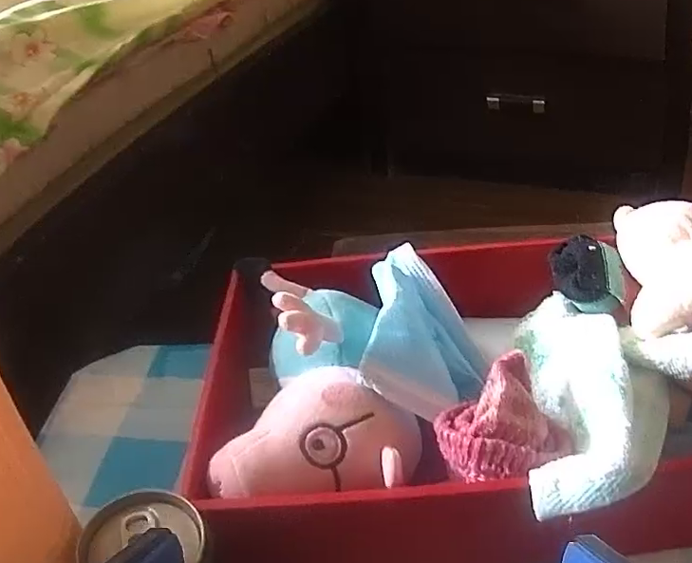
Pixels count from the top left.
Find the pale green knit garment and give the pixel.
(x=598, y=406)
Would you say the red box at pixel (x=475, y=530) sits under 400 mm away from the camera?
yes
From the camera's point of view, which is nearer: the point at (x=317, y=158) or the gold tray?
not in frame
